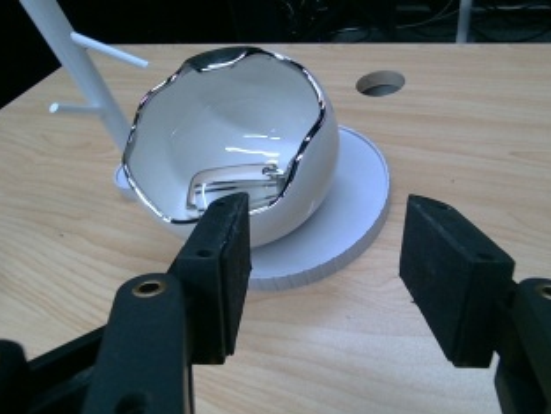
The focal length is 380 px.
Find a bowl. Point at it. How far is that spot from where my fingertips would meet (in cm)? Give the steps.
Where the fingertips would meet: pixel (325, 233), depth: about 11.2 cm
Bowl: pixel (235, 133), depth: about 29.8 cm
Forward = object depth - fingertip depth = 29.8 - 11.2 = 18.6 cm
Right of the fingertips: about -5.5 cm
Down from the fingertips: about -6.7 cm
Distance = sqrt(forward^2 + right^2 + down^2) = sqrt(18.6^2 + (-5.5)^2 + (-6.7)^2) = 20.5 cm
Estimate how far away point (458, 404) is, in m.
0.188
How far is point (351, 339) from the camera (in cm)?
22.2
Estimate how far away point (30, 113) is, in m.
0.537
